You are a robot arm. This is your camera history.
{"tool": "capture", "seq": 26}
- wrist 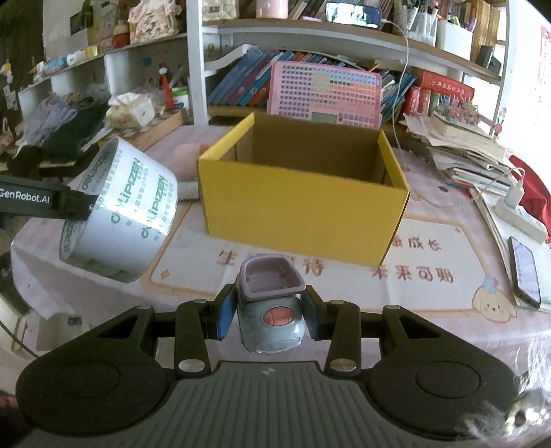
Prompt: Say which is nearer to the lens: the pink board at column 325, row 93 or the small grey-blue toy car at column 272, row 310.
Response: the small grey-blue toy car

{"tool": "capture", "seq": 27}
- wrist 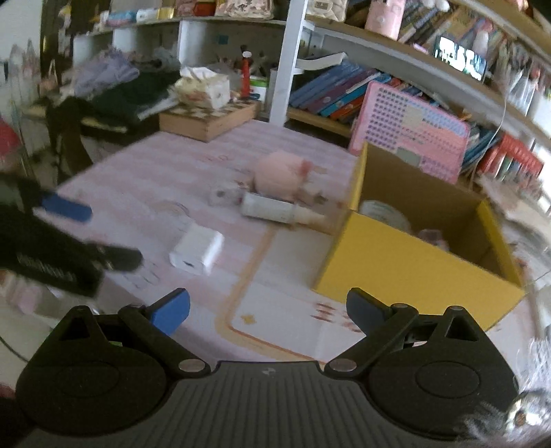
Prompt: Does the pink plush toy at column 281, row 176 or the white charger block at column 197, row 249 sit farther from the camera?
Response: the pink plush toy

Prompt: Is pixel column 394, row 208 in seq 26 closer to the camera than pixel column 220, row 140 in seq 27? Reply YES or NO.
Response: YES

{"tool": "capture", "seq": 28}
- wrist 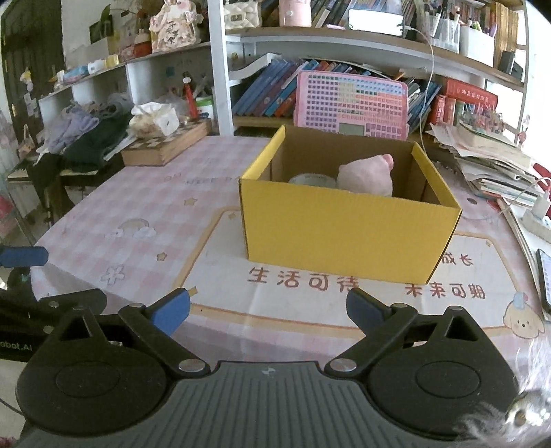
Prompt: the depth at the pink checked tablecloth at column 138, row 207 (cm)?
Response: 45.6 cm

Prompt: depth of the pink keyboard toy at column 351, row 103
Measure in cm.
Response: 62.1 cm

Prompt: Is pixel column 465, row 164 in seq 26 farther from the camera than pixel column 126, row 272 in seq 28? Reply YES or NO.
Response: YES

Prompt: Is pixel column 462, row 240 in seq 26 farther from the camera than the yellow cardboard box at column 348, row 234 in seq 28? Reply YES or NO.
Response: YES

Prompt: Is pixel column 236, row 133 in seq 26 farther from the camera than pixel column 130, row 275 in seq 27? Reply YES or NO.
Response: YES

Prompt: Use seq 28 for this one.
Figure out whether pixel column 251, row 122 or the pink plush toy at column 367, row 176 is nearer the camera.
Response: the pink plush toy at column 367, row 176

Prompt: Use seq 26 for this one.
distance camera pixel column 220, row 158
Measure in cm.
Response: 33.4 cm

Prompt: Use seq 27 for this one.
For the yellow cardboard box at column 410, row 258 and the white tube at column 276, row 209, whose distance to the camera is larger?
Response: the white tube

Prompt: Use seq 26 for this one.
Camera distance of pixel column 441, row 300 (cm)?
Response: 27.2 cm

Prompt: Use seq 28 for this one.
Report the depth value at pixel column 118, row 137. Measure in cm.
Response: 64.9 cm

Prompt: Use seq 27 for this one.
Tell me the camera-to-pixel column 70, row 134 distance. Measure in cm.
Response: 55.8 cm

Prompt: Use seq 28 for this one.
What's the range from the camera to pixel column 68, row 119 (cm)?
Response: 61.9 cm

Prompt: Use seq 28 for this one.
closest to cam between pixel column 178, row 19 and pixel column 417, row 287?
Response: pixel column 417, row 287

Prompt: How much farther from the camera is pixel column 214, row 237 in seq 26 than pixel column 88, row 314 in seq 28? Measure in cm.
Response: 29.0 cm

